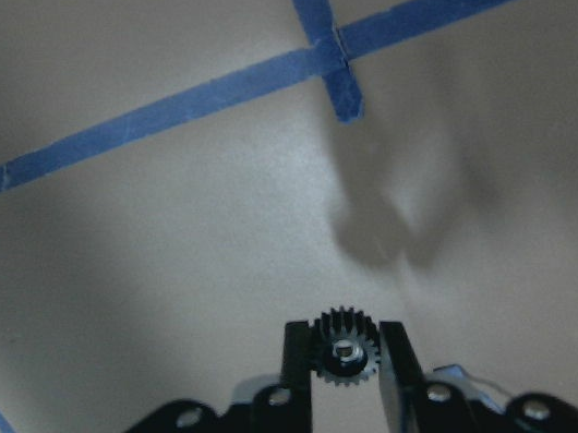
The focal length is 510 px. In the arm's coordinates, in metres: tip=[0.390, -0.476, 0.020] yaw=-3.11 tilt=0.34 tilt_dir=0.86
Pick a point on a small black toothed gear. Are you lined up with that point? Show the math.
Small black toothed gear: at (344, 335)
Going straight down, the gripper lands at: (343, 353)
Error right in the picture ~ 0.000 m
Error up in the picture ~ 0.012 m
Picture right, in the arm's axes = (cos(yaw), sin(yaw)) = (cos(-3.11), sin(-3.11)) = (-1.000, -0.032)
Picture up, in the arm's axes = (-sin(yaw), cos(yaw)) = (0.032, -1.000)
Move = error right * picture right + error up * picture up = 0.000 * (-1.000, -0.032) + 0.012 * (0.032, -1.000) = (0.000, -0.012) m
New position = tip + move = (0.390, -0.476) + (0.000, -0.012) = (0.390, -0.488) m
Distance to move = sqrt(0.000**2 + (-0.012)**2) = 0.012 m
Lined up (within 0.02 m)? 0.012 < 0.02, so yes
